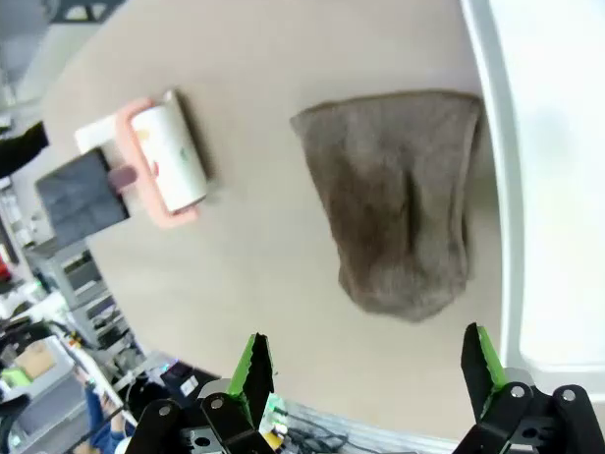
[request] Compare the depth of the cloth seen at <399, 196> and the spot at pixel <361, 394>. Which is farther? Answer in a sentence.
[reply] Of the cloth seen at <399, 196> and the spot at pixel <361, 394>, the one sitting further away is the spot at pixel <361, 394>.
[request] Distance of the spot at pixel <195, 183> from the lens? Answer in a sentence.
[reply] The camera sees the spot at pixel <195, 183> at a depth of 34.4 cm.
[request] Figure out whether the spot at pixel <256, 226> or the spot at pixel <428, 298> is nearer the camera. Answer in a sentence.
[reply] In the comparison between the spot at pixel <428, 298> and the spot at pixel <256, 226>, the closer to the camera is the spot at pixel <428, 298>.
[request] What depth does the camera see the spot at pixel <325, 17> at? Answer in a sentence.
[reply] The camera depth at the spot at pixel <325, 17> is 23.6 cm.
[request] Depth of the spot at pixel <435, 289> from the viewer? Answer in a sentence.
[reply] Along the camera's viewing axis, the spot at pixel <435, 289> is 27.2 cm out.
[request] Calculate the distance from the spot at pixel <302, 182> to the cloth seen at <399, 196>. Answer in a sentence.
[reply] The distance from the spot at pixel <302, 182> to the cloth seen at <399, 196> is 9.4 cm.
